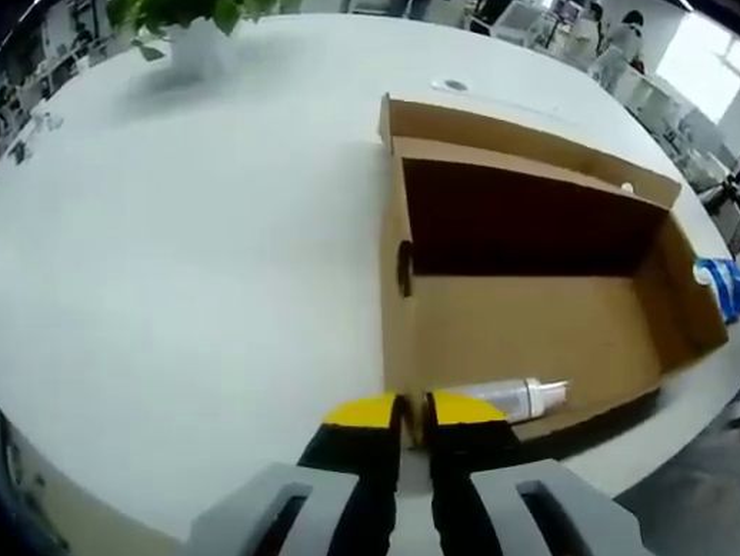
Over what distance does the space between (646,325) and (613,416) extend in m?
0.11

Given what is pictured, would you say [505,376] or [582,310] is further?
[582,310]

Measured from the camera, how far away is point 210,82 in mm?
400

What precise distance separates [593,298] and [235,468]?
323mm

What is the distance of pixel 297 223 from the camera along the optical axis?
251mm

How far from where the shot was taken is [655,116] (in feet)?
7.50

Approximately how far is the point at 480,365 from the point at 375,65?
1.707 feet

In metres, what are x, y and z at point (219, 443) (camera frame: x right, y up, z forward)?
(-0.103, -0.109, 0.159)

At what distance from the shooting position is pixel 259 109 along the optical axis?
0.35 metres

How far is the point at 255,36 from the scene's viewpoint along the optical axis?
0.55 m

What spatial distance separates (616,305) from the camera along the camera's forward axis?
0.733ft

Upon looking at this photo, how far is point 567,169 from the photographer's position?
0.32 metres

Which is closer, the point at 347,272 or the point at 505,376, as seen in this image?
the point at 505,376

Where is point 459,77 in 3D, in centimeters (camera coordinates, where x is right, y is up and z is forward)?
(15.5, 37.4, 45.5)

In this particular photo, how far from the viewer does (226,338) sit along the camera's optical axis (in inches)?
7.73

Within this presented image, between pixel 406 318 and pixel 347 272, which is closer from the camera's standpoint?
pixel 406 318

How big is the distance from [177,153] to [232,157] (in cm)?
8.9

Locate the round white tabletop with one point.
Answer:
(190, 247)
